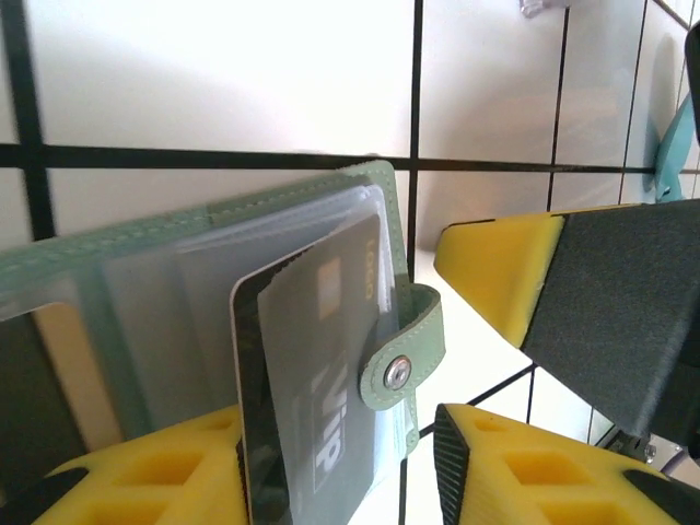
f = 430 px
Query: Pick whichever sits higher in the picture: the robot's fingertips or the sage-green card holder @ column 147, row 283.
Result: the sage-green card holder @ column 147, row 283
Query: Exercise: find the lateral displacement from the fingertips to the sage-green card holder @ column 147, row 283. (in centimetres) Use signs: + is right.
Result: -4.1
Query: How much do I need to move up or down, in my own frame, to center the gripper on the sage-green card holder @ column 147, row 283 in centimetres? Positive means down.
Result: -3.1
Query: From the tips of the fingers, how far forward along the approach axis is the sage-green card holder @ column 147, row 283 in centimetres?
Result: 0.6
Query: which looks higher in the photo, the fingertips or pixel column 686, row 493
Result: the fingertips
